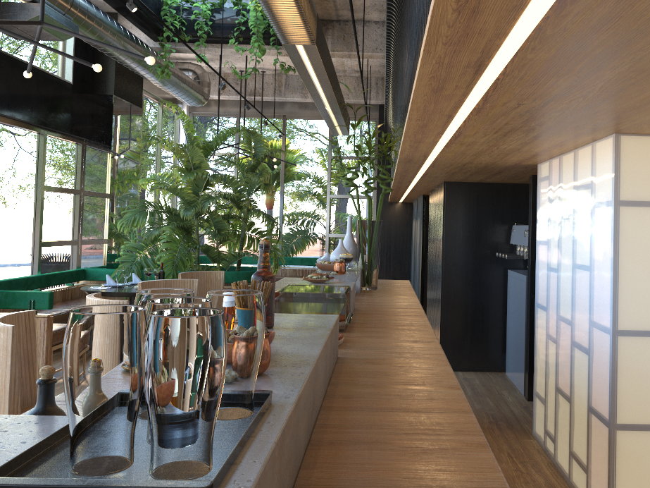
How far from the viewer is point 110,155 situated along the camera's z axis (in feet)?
29.9

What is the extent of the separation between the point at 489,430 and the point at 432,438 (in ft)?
11.8

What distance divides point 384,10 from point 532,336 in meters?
4.96

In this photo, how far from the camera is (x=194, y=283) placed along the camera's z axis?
181 inches

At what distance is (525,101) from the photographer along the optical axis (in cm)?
234

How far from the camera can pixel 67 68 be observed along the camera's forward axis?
27.8ft

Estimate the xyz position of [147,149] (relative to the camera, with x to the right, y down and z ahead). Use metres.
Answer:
(-3.17, -1.72, 11.60)

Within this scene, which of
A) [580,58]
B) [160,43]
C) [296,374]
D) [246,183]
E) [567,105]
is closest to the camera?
[296,374]

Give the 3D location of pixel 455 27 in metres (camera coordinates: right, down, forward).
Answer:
(0.32, -0.54, 1.50)

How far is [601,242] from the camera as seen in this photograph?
10.4ft

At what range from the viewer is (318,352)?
1629 millimetres

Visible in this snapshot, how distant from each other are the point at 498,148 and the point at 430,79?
6.03ft

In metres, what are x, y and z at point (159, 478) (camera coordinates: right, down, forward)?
(-0.20, 0.29, 0.83)

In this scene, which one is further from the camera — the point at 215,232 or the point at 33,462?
the point at 215,232

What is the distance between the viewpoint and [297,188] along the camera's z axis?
518 inches

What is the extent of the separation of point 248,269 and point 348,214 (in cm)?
368

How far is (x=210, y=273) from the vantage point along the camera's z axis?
5386mm

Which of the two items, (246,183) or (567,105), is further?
(246,183)

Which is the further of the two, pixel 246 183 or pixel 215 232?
pixel 246 183

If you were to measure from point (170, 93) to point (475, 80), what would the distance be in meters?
8.63

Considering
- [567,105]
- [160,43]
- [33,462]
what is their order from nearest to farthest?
[33,462] → [567,105] → [160,43]

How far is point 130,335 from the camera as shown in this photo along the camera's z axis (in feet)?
2.79

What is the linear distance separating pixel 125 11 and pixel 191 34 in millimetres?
1046
